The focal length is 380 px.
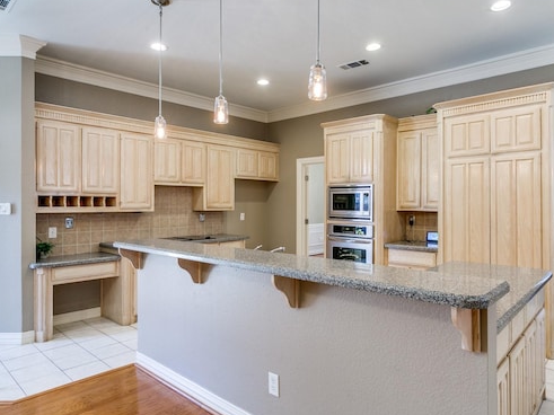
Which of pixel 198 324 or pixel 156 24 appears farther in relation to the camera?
pixel 156 24

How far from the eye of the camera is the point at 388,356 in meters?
1.65

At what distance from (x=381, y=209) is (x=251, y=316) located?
2.69 meters

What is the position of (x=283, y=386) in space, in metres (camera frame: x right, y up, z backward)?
(0.04, -0.99, -2.09)

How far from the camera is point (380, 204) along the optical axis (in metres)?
4.49

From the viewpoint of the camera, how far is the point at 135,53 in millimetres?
4099

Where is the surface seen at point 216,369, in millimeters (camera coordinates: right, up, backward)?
(-401, -1076, -2542)

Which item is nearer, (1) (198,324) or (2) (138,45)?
(1) (198,324)

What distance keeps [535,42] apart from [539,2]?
85 cm

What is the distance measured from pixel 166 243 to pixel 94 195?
1980mm

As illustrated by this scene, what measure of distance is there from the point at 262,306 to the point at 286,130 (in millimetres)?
4524

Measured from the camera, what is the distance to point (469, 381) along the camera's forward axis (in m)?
1.41

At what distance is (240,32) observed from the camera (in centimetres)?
356

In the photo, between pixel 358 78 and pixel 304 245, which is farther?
pixel 304 245

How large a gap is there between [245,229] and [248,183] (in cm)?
77

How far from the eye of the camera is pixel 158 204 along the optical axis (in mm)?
5265

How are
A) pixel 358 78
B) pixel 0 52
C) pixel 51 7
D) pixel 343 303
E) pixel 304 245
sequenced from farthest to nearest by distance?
pixel 304 245 > pixel 358 78 > pixel 0 52 > pixel 51 7 > pixel 343 303

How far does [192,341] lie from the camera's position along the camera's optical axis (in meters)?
2.75

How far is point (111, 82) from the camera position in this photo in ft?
15.7

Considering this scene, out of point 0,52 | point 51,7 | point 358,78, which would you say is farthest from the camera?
point 358,78

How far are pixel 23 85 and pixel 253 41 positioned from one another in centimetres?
228

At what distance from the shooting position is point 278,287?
6.43 feet

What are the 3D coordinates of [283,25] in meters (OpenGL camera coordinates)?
(0.07, 1.62, -3.39)
